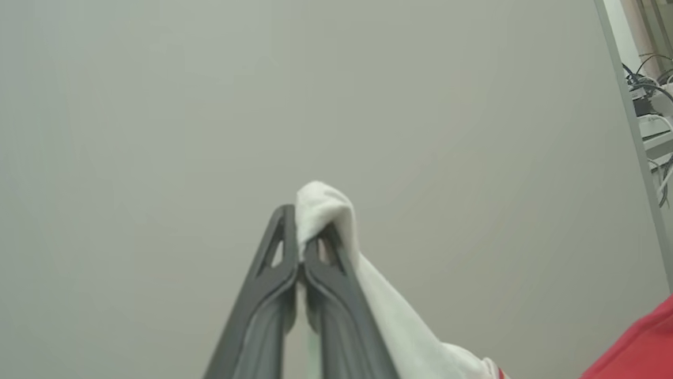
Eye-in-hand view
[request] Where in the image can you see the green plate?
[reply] not found
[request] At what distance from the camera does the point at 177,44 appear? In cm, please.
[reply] 48.4
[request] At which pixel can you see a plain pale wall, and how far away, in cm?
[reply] 97,118, 43.9 cm
